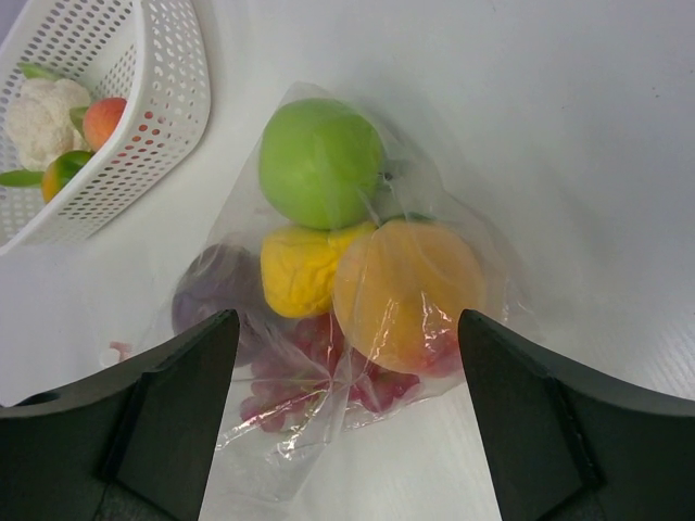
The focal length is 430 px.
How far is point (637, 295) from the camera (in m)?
0.21
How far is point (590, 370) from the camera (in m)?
0.09
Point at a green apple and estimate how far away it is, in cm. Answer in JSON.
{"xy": [319, 162], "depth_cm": 23.0}
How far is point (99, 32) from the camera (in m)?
0.48
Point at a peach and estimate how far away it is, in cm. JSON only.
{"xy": [102, 116], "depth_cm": 38.8}
